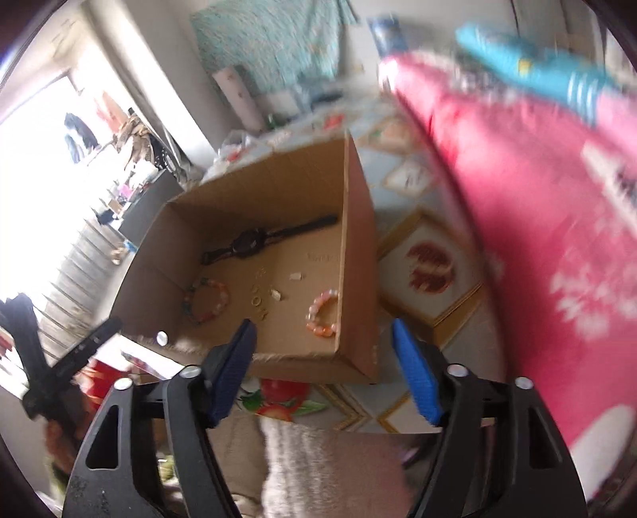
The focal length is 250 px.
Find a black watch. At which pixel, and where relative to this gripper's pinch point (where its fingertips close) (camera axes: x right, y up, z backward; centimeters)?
(255, 241), offset (-9.4, 6.4, -18.3)

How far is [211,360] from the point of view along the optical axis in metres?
0.08

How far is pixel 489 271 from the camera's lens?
0.799ft

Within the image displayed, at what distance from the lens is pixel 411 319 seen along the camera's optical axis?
8.12 inches

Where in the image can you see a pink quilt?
(538, 239)

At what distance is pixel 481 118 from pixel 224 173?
15.38 inches

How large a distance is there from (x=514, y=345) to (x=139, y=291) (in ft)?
1.42

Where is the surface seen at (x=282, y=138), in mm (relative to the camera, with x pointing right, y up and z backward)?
(-109, 309, -549)

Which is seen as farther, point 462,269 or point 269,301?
point 269,301

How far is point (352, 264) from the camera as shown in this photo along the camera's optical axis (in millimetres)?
144

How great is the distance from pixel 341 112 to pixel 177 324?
578 mm

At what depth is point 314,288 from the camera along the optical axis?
0.842 feet

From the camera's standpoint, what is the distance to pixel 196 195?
0.923ft

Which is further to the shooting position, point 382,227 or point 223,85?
point 223,85

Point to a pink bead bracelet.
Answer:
(323, 315)

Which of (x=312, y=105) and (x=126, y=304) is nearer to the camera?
(x=126, y=304)

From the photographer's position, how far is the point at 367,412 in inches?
6.79

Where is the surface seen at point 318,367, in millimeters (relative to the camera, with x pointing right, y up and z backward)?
(-4, -61, -132)

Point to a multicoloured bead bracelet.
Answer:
(207, 301)

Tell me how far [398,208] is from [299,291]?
154 millimetres

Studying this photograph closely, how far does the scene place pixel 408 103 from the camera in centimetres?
48.8
